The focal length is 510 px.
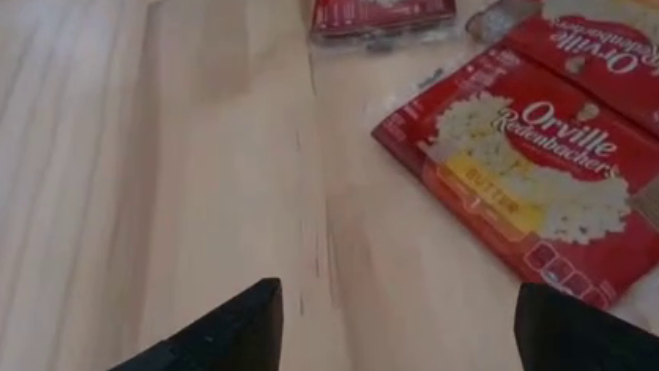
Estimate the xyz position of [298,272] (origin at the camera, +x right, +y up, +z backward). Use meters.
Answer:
(-0.016, -0.047, -0.275)

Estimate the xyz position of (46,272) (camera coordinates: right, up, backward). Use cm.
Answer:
(-17.2, -5.3, -31.8)

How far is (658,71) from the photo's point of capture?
278 millimetres

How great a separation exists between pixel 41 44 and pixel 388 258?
39.2 cm

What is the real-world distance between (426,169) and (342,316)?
9.3cm

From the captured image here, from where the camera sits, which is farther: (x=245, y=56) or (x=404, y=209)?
(x=245, y=56)

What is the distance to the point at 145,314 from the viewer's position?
11.12 inches

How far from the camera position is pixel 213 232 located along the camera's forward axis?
30.5 centimetres

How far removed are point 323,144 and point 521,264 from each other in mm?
145

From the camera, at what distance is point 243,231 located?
0.30 metres

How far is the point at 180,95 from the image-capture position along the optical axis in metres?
0.39

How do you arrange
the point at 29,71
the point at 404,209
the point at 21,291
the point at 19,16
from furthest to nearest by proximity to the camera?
1. the point at 19,16
2. the point at 29,71
3. the point at 21,291
4. the point at 404,209

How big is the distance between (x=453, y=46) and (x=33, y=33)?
1.265 feet

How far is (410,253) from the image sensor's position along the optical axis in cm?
26.5

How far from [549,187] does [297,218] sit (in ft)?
0.45

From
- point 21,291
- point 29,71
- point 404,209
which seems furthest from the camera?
point 29,71

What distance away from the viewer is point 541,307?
0.09m

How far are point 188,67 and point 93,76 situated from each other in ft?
0.28

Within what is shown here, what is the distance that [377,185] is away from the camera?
0.30 metres

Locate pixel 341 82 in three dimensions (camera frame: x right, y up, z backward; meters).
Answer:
(0.009, 0.069, -0.354)

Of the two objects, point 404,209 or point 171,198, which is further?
point 171,198

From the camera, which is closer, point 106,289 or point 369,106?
point 106,289

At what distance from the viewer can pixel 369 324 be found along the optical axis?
247 millimetres
